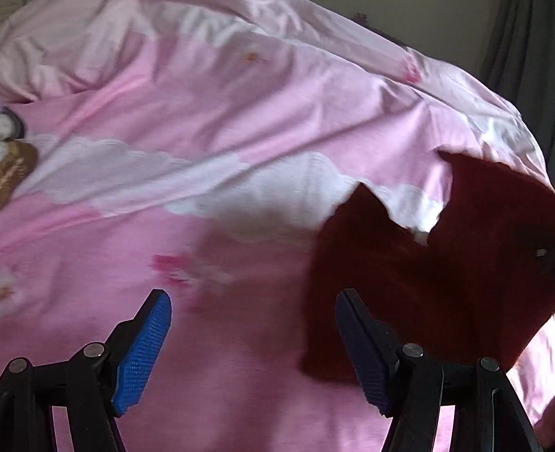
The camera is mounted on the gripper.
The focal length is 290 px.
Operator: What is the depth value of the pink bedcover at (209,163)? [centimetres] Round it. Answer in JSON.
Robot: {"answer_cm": 33}
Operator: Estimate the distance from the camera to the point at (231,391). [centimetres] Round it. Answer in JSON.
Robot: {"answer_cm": 18}
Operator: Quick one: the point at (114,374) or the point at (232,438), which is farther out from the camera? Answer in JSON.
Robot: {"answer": "point at (232,438)"}
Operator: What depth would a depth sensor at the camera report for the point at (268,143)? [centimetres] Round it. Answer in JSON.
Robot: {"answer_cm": 38}
